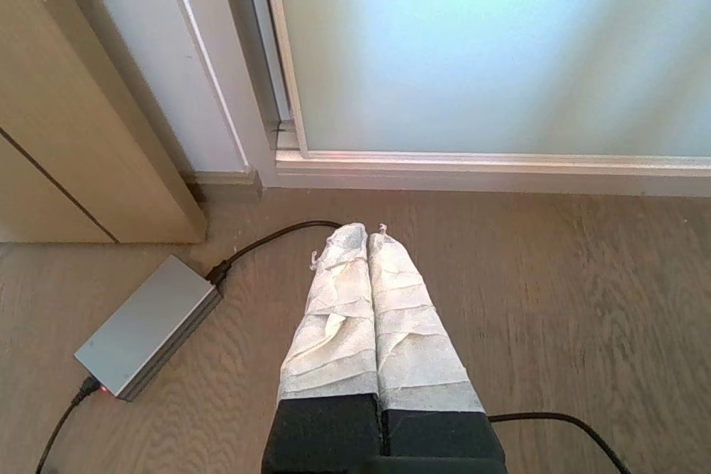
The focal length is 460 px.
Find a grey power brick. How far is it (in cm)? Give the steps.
Location: (148, 325)
Edges: (98, 382), (197, 273)
Apparent span = sqrt((197 - 98)^2 + (382 - 273)^2) = 147 px
Actual span: about 21.8 cm
Distance = focal length * actual span / apparent span = 460 * 21.8 / 147 = 68.2 cm
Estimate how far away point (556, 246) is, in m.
0.785
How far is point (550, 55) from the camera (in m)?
0.582
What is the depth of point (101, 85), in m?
0.481
